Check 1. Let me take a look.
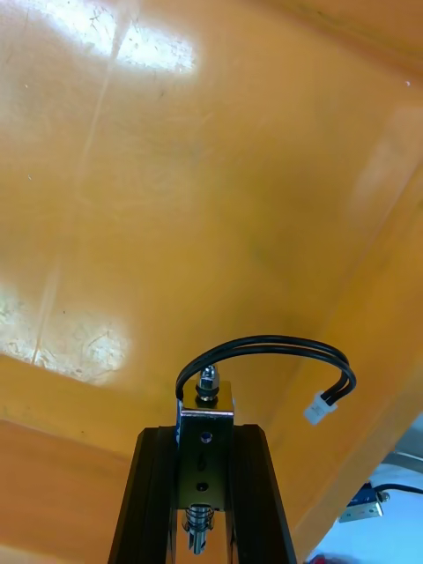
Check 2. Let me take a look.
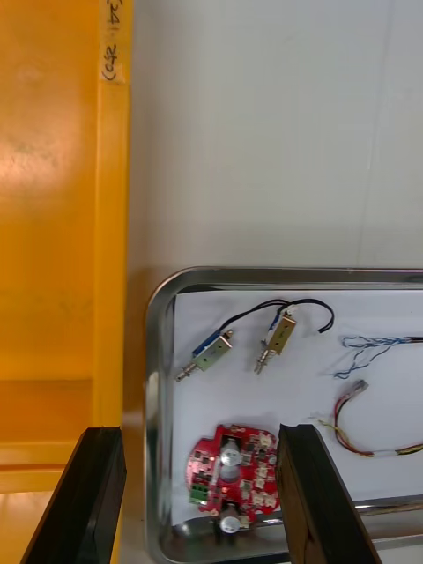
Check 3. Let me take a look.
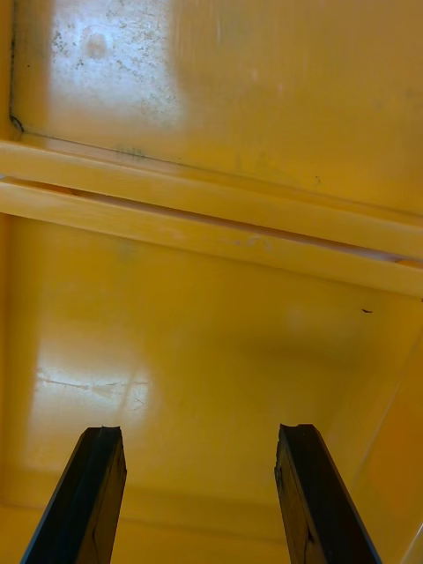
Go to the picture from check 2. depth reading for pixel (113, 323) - 19 centimeters
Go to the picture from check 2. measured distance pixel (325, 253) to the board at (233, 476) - 20 centimeters
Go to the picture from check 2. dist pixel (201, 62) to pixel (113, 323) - 19 centimeters
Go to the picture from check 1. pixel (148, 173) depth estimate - 17 centimeters
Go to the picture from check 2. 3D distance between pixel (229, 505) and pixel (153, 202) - 26 centimeters
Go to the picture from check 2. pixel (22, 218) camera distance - 24 centimeters
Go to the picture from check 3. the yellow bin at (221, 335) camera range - 25 centimeters
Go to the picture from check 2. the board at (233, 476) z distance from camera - 29 centimeters
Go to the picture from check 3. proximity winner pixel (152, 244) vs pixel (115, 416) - Pixel (152, 244)
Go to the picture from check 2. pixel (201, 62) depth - 24 centimeters
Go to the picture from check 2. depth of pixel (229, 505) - 29 centimeters
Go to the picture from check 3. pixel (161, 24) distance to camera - 19 centimeters
